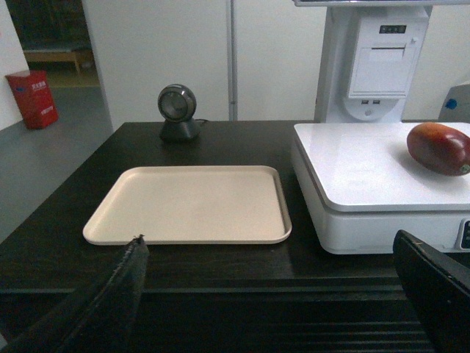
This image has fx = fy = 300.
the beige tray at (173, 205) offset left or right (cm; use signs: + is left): 12
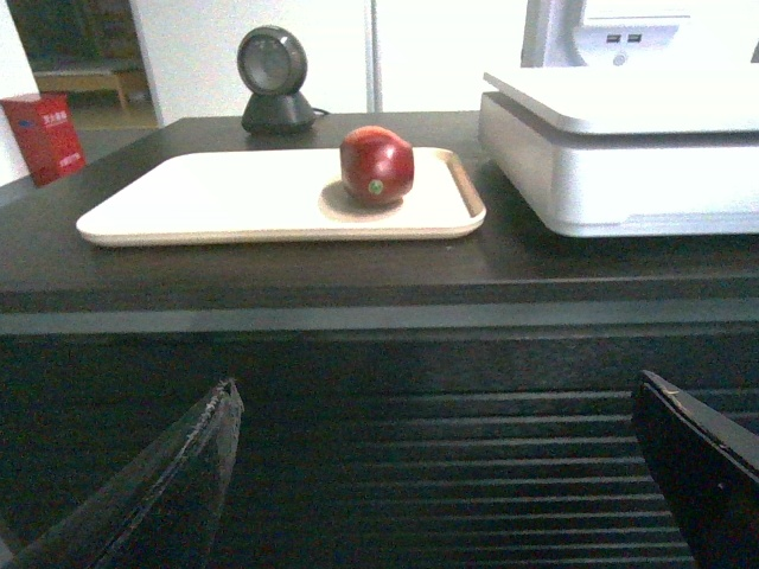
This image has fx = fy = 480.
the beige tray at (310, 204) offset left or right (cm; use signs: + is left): 8
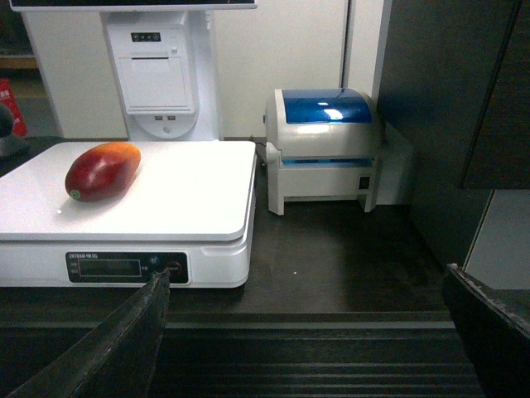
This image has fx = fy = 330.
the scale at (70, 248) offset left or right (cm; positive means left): 22
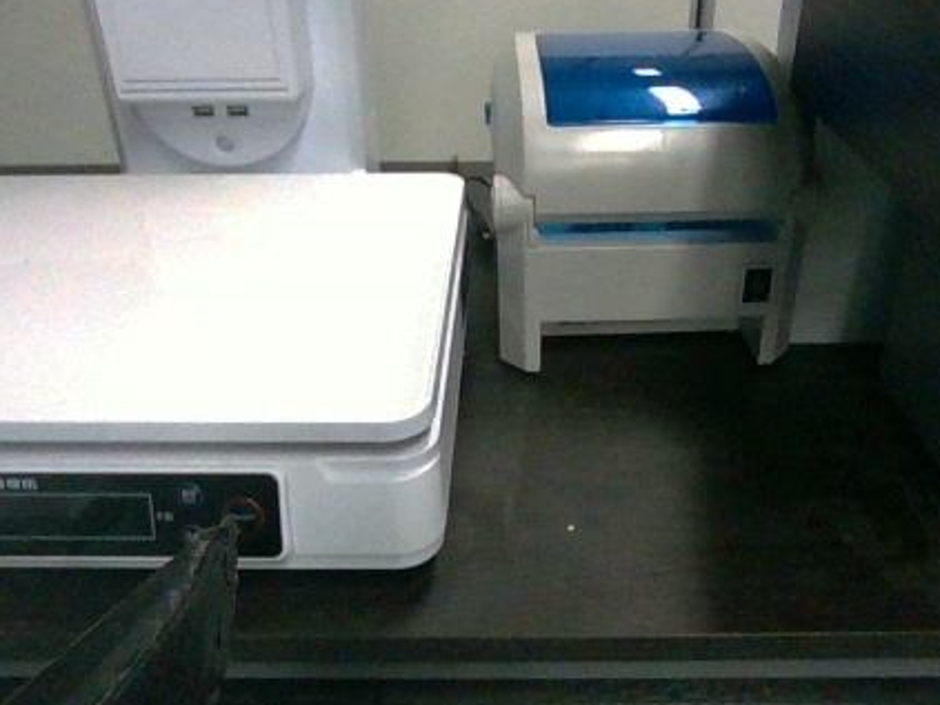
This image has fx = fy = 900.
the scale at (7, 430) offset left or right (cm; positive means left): 20
